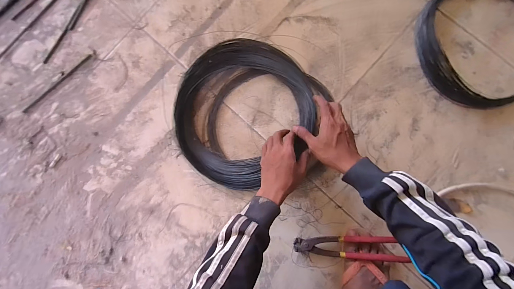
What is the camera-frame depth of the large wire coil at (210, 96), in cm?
49.5
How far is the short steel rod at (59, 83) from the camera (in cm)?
55.9
